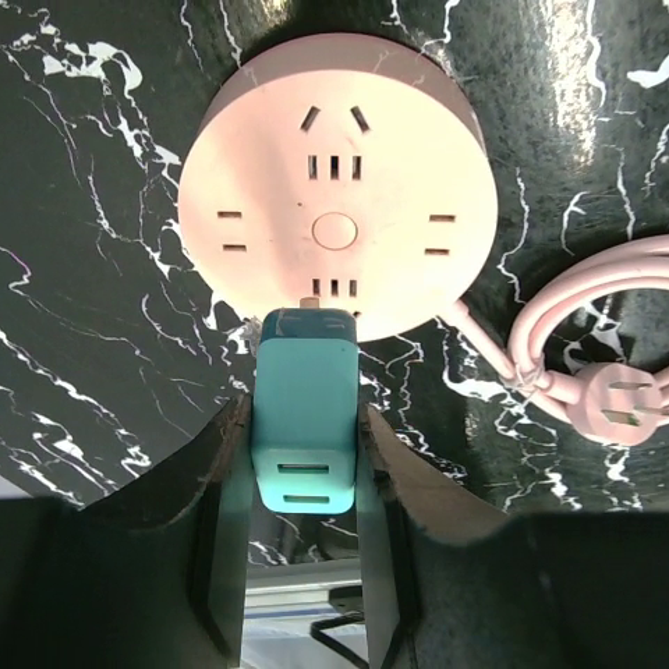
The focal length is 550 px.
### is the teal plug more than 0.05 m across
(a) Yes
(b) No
b

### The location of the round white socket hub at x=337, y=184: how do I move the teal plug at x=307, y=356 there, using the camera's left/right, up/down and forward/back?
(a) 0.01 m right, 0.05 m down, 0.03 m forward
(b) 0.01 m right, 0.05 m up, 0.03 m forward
b

